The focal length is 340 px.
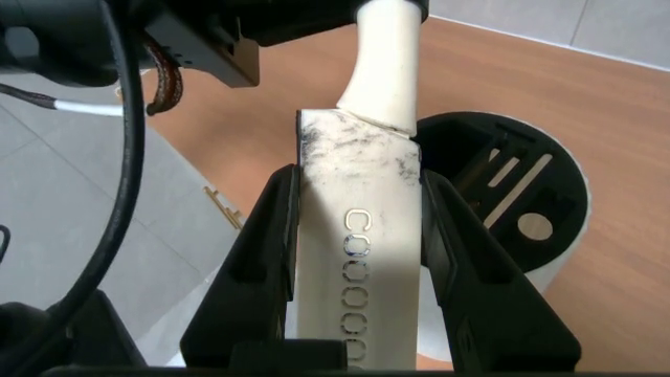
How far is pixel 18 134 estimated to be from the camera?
773 millimetres

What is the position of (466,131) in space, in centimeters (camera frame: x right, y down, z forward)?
(10.4, -4.3, 26.7)

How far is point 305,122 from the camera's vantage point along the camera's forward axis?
0.127 m

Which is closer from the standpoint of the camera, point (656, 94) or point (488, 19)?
point (656, 94)

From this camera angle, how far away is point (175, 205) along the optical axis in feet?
3.654

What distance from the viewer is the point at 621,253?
1.252ft

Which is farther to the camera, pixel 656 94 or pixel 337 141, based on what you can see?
pixel 656 94

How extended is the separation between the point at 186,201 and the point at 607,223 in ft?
3.596

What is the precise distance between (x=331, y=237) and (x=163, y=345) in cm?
146.3

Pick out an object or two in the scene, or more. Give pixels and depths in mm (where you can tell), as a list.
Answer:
- holder (523,209): 217 mm
- blade (360,251)

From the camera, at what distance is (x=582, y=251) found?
0.391 meters

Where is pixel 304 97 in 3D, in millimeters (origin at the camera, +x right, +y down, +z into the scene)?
(-58, -179, 692)

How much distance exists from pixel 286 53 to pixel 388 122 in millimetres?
768

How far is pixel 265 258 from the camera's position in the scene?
0.297ft

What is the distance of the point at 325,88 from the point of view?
2.290 feet

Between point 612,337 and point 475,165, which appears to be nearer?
point 475,165

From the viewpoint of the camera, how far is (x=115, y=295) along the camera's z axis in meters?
1.122

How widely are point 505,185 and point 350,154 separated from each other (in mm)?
154
